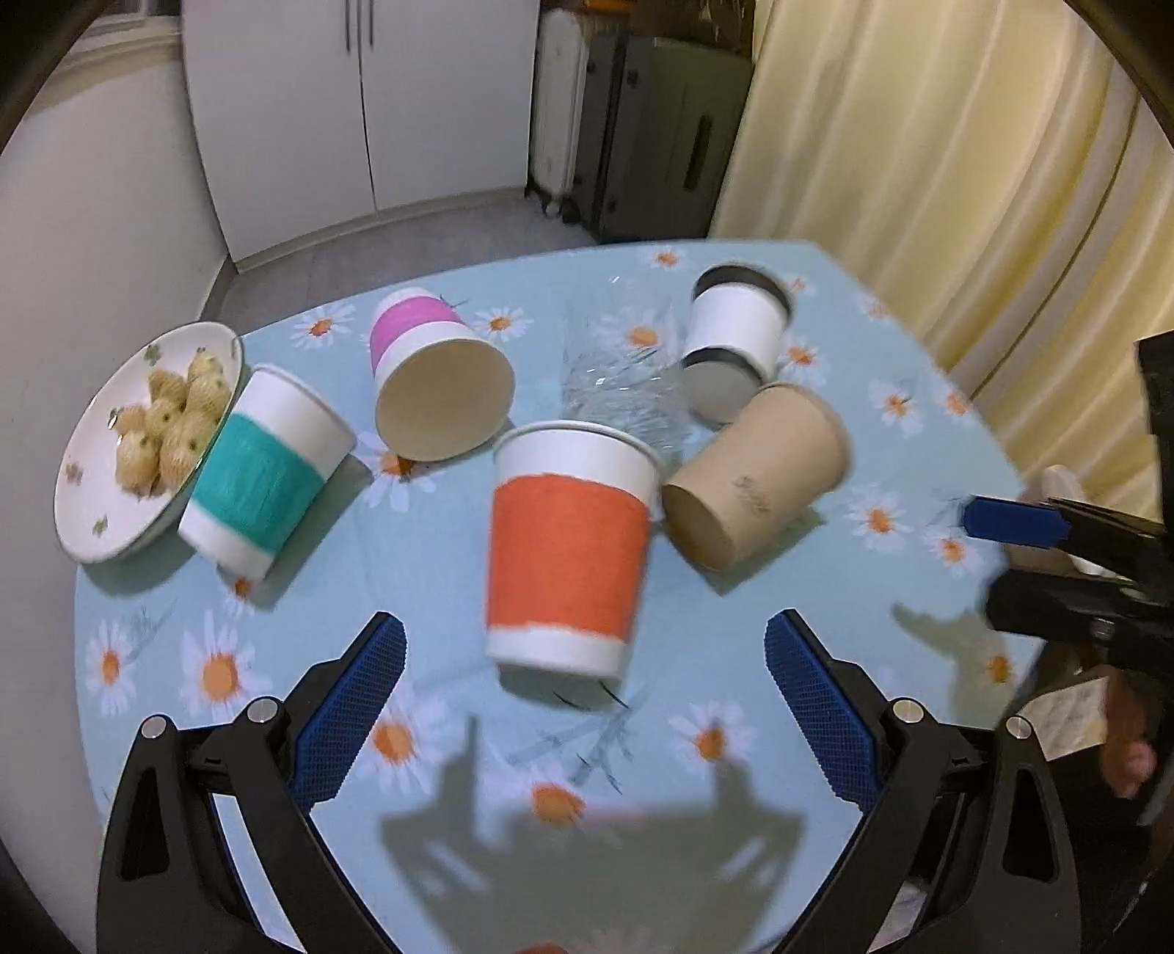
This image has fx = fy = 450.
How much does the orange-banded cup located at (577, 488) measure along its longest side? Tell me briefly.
Somewhere around 9 cm.
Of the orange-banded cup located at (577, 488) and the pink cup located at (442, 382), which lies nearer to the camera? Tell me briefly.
The orange-banded cup is closest.
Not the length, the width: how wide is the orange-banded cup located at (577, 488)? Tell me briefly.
I'd say 6 cm.
